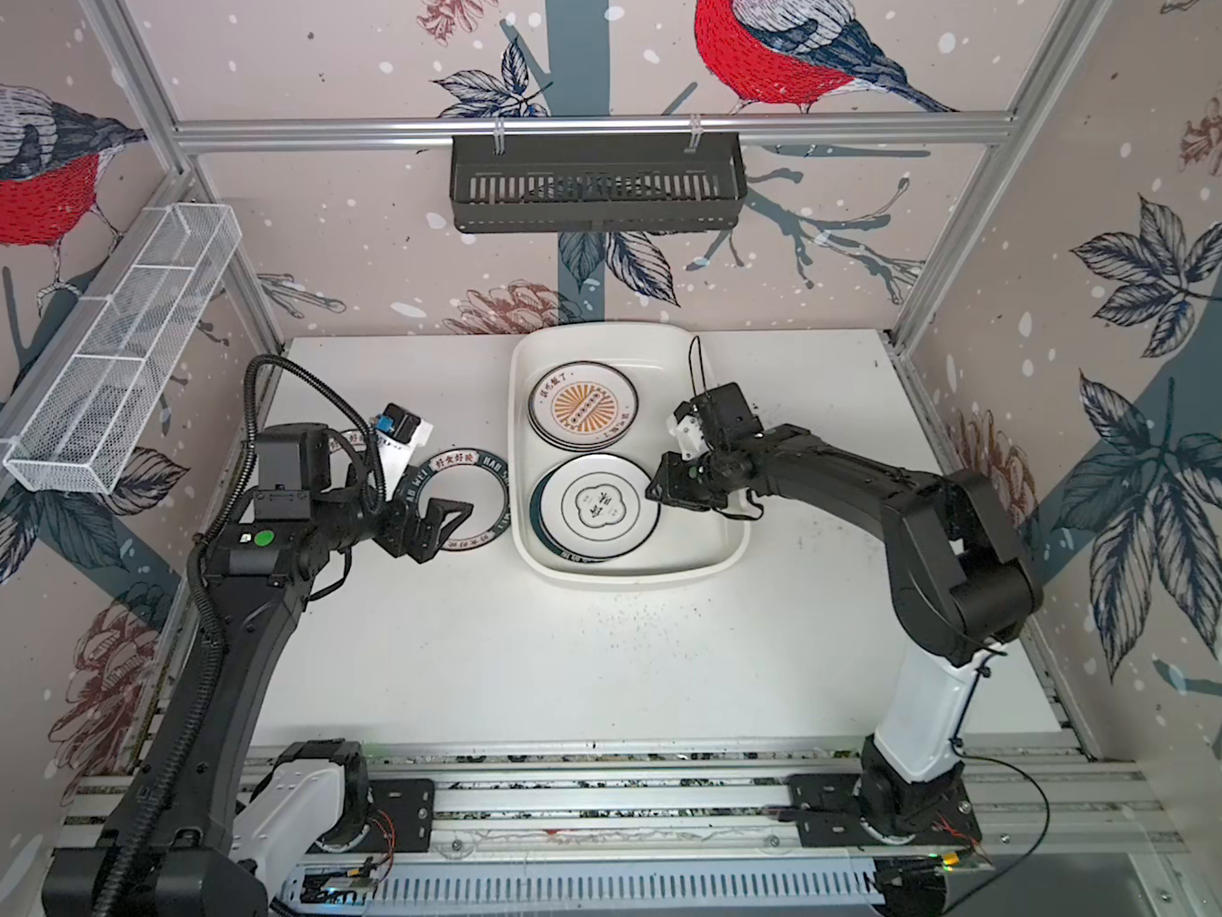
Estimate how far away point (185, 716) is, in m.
0.433
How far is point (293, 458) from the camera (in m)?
0.581
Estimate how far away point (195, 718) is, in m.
0.433
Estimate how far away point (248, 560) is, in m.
0.528
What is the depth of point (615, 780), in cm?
78.2
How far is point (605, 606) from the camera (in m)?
0.911
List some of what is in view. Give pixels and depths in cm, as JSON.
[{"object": "large orange sunburst plate", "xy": [575, 407], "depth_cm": 110.5}, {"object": "aluminium front rail", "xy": [628, 791], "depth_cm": 77.9}]
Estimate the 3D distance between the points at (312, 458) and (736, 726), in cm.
60.7
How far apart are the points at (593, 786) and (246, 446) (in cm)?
56.0
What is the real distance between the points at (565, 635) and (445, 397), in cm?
46.7
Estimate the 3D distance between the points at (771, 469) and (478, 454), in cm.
50.3
